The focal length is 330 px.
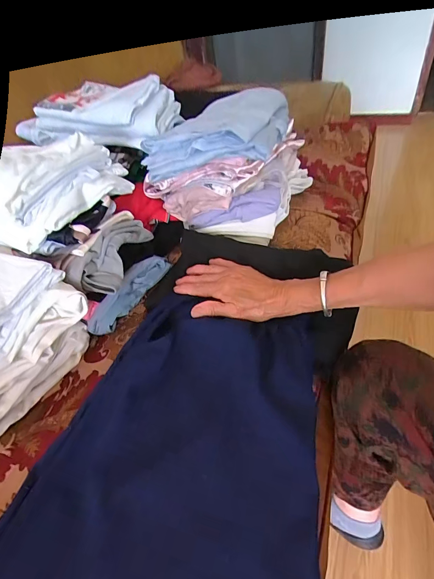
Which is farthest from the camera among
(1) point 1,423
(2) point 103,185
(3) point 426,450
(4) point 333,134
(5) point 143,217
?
(4) point 333,134

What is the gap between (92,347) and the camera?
46.9 centimetres

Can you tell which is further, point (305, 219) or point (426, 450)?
point (305, 219)

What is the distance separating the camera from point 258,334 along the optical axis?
0.411 meters

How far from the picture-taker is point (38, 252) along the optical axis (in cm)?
45.3

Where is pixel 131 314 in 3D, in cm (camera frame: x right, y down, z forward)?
(-13.1, 3.8, 50.1)

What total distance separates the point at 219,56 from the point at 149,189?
4.564 ft

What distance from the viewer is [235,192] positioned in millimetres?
551

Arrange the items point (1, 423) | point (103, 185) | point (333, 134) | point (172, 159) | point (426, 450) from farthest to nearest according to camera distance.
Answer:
point (333, 134) > point (172, 159) > point (103, 185) > point (1, 423) > point (426, 450)

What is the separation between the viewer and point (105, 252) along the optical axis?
469 mm

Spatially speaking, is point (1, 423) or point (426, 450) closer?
point (426, 450)

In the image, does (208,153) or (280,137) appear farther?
(280,137)

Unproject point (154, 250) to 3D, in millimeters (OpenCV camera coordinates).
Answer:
(-115, -71, 605)

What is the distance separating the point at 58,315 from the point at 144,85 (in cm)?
46.1

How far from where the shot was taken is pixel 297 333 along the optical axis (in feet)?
1.364

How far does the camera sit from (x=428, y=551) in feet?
1.803

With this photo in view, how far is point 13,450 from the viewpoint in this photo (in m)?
0.359

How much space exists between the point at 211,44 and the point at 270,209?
1.455 metres

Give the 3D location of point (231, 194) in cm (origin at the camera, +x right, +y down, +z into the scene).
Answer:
(2.4, -15.4, 53.5)

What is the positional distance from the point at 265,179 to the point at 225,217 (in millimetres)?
93

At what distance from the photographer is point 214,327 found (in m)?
0.410

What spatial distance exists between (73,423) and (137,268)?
259 mm

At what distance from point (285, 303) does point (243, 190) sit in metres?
0.241
